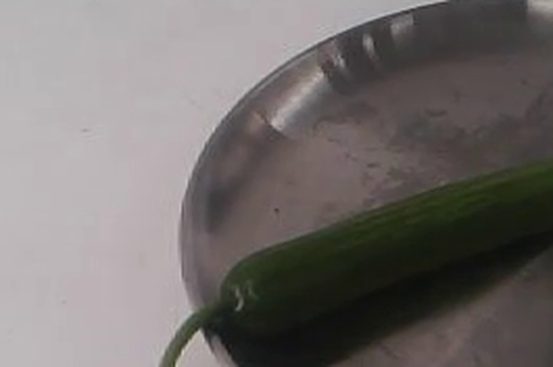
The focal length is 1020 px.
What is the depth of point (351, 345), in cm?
29.9
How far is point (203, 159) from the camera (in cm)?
36.3
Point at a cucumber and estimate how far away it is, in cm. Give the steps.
Pixel: (412, 240)
Endpoints: (351, 218), (382, 291)
Span in pixels = sqrt((382 - 351)**2 + (291 - 218)**2) = 79 px
Physical span ~ 2.4 cm
Distance from the camera = focal length * physical span / span in pixels = 1020 * 2.4 / 79 = 31.0 cm
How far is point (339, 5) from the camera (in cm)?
46.9
